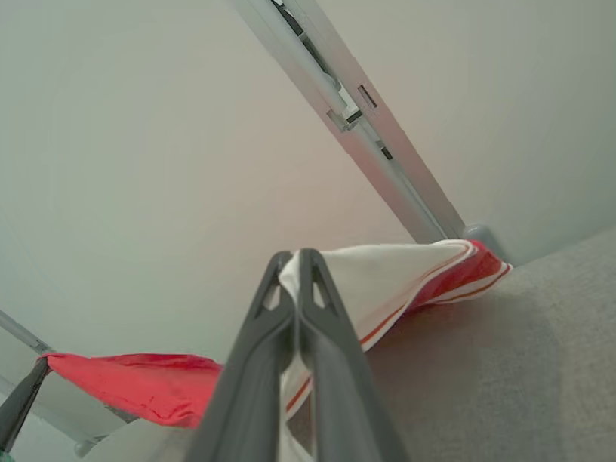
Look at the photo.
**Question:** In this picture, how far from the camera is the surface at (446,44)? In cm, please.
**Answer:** Roughly 44.0 cm

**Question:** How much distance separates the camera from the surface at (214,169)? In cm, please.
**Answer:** Roughly 58.2 cm

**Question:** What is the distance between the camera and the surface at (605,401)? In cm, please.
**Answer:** Roughly 18.4 cm

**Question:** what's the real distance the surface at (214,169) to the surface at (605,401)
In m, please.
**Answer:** Roughly 0.526 m

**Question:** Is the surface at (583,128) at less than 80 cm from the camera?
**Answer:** Yes

